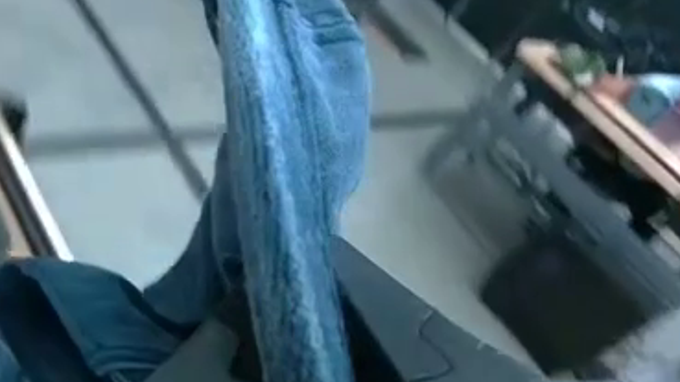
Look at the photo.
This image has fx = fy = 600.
Of the two, point (x=675, y=19) and point (x=146, y=56), the one nearest the camera is point (x=146, y=56).
Of the two, point (x=564, y=107) and point (x=378, y=78), the one nearest the camera is point (x=564, y=107).
The photo places point (x=655, y=148) at a depth of 2.4 meters.
From the lens, point (x=164, y=67) is about 2.5 meters away.
From the look of it, point (x=577, y=368) is 2.5 meters from the camera.
